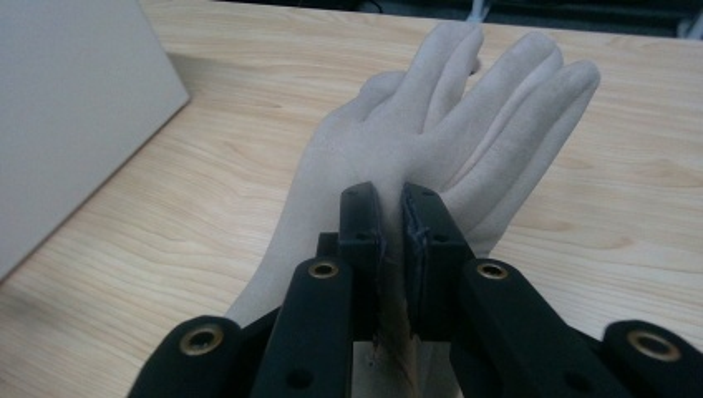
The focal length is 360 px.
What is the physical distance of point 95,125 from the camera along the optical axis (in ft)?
0.919

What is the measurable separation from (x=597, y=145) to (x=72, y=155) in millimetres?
395

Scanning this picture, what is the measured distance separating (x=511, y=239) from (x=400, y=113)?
13.9 cm

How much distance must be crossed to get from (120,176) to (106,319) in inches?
5.11

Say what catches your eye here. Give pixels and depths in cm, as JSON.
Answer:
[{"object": "white open box", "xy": [75, 106], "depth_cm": 26.4}]

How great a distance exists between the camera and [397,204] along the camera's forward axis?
111 millimetres

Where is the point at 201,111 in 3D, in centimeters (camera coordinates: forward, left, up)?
(34.6, 14.3, 8.5)

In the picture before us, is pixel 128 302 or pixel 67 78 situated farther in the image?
pixel 67 78

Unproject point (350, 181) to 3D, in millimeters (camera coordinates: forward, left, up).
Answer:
(123, 0, 6)

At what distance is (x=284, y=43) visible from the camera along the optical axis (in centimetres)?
40.8

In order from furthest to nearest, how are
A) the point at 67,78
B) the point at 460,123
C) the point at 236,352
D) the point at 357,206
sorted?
1. the point at 67,78
2. the point at 460,123
3. the point at 357,206
4. the point at 236,352

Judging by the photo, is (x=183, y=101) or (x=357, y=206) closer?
(x=357, y=206)

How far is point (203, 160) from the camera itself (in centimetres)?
30.4

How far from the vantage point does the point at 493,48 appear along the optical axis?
1.176 feet

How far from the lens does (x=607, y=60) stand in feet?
1.076

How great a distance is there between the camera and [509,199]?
12.7 centimetres

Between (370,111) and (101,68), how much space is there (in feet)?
0.806

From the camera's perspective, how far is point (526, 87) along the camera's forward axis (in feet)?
0.434
